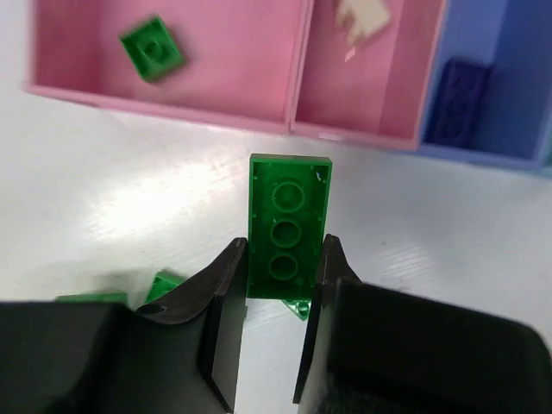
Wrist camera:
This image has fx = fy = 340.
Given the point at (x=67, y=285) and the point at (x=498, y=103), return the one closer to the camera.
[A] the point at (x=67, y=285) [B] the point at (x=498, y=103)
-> B
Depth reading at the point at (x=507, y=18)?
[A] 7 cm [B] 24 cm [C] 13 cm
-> B
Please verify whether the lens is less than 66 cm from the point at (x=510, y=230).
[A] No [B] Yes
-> B
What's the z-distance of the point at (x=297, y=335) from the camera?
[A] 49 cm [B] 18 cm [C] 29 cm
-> C
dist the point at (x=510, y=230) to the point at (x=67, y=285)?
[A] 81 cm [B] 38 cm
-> B
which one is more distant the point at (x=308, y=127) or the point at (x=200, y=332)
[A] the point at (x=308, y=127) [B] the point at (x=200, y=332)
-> A
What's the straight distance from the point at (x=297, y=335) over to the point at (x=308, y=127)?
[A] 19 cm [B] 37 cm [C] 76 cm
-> A
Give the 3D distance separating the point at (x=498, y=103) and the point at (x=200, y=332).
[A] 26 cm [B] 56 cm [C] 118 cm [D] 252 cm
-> A
